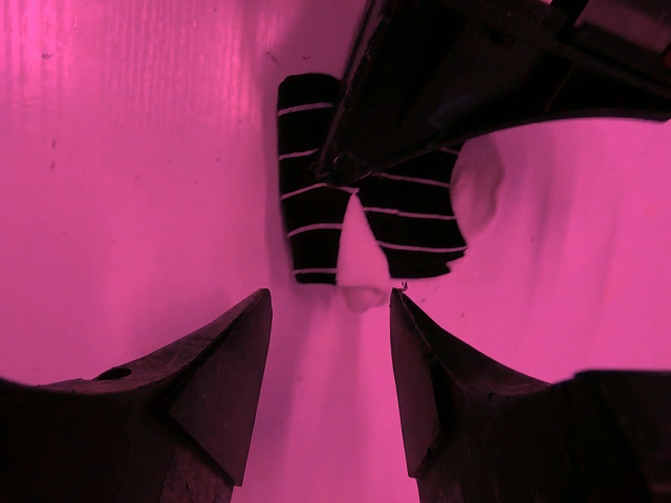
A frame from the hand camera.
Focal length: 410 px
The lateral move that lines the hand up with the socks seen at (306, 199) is 1 cm to the left.
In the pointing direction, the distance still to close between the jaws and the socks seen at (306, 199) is 4 cm.
